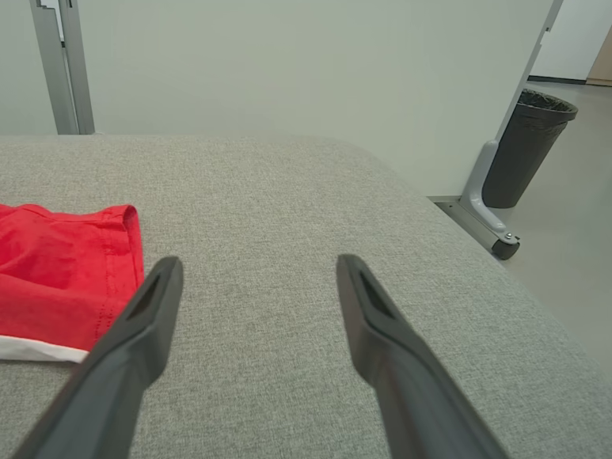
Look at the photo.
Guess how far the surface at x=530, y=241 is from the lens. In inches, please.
48.0
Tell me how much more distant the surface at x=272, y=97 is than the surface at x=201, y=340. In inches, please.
22.9
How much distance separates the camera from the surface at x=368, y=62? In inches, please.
32.3
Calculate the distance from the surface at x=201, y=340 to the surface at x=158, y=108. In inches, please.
25.3
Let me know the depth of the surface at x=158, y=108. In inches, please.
28.9
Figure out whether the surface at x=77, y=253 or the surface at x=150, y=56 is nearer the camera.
surface at x=77, y=253
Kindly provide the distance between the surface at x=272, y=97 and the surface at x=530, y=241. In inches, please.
34.6
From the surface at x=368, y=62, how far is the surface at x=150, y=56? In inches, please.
16.9
